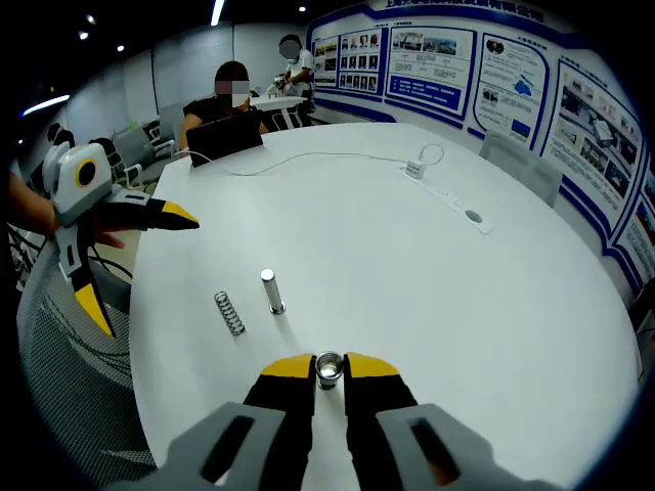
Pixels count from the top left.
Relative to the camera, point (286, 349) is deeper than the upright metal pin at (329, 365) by 7 cm.
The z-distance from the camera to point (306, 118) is 230 cm.
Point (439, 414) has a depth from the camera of 5 cm.
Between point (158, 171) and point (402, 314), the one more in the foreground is point (402, 314).
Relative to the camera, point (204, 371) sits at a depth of 16 cm.
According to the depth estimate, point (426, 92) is 171 cm from the camera.
